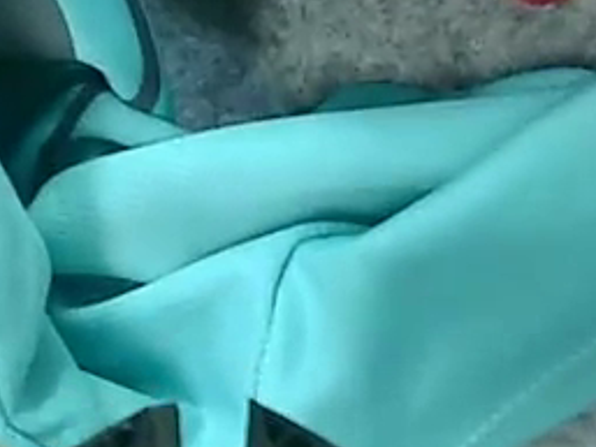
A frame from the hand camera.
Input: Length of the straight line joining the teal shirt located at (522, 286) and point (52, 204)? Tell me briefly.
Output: Around 7.5 centimetres, point to point.
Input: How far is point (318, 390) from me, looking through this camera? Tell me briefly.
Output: Close to 16.5 centimetres.
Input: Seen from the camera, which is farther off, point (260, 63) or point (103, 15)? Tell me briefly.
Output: Farther: point (260, 63)
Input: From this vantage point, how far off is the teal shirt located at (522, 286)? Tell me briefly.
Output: It's roughly 16.5 centimetres from the lens.
